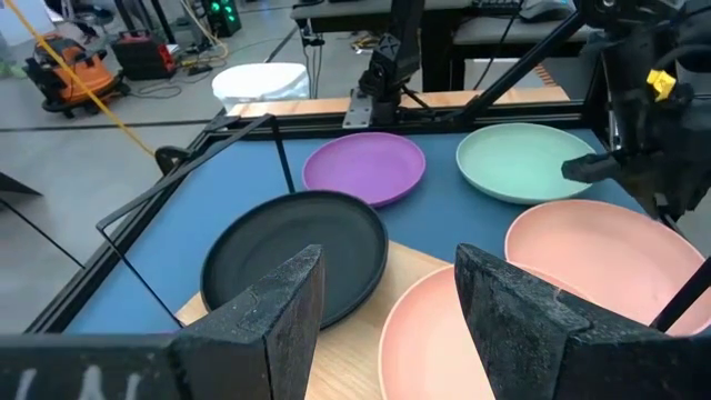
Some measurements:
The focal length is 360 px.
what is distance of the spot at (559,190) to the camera ~498 mm
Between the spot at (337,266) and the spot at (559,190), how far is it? ~333 mm
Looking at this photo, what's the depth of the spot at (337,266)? ~389 mm
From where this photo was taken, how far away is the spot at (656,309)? ~348 mm
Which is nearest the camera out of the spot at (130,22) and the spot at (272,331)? The spot at (272,331)
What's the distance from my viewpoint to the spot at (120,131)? ~2930 mm
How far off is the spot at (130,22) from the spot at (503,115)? ~4514 mm
